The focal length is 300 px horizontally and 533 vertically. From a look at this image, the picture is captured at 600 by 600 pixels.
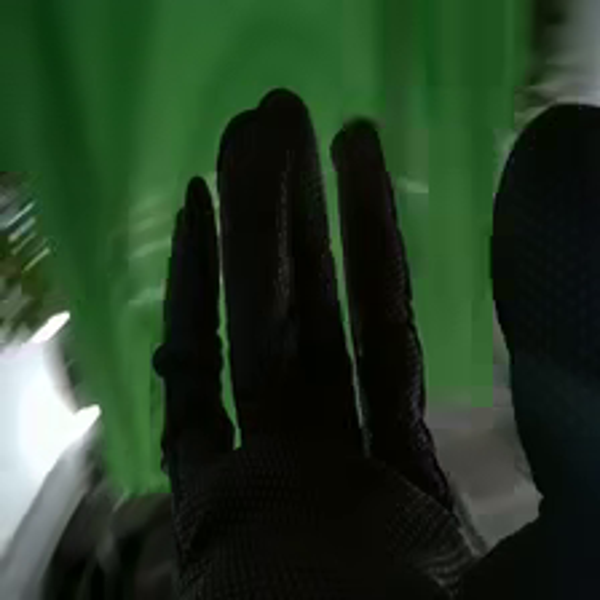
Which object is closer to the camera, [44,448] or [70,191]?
[70,191]

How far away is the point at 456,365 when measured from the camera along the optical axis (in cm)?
142.8

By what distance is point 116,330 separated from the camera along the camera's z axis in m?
1.224

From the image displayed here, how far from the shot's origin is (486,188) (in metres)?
1.262

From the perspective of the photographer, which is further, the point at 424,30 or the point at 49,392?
the point at 49,392

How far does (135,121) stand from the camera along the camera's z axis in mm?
1061

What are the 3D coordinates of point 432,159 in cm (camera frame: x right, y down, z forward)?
(52.6, -31.6, 122.4)

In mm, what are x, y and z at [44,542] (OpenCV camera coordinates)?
(-2315, 1233, 2688)

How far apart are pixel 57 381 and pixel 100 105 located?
8.685 ft

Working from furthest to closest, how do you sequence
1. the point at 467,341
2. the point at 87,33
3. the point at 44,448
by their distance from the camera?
the point at 44,448, the point at 467,341, the point at 87,33

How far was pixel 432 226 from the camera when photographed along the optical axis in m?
1.273

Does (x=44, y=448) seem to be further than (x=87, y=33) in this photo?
Yes

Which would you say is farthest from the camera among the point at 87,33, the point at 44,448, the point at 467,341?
the point at 44,448

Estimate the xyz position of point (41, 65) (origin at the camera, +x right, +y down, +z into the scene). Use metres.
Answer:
(-0.894, -0.447, 1.027)

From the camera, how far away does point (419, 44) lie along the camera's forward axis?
3.748ft

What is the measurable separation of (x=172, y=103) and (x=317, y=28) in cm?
52.7

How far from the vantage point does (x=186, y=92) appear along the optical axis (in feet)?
3.420

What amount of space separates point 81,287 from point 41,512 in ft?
7.735

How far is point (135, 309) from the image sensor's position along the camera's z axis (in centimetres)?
120.1

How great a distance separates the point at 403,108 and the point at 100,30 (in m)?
1.089

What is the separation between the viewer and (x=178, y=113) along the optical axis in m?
1.056

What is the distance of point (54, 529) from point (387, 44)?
11.706ft

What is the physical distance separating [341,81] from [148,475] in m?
1.282
